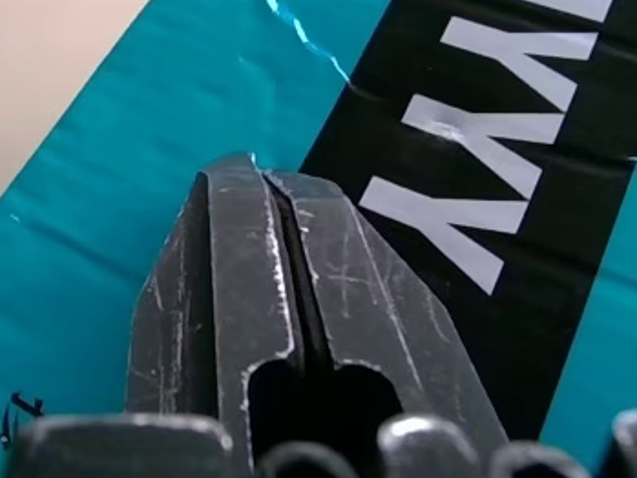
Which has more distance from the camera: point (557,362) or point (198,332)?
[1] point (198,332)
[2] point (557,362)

2

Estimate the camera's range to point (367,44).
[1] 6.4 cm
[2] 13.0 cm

2

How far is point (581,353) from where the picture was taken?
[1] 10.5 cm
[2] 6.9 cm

1

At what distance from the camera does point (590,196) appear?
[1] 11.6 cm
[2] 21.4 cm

1

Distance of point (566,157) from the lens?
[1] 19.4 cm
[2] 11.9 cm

2

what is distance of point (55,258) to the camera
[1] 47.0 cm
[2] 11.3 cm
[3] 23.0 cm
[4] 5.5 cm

2

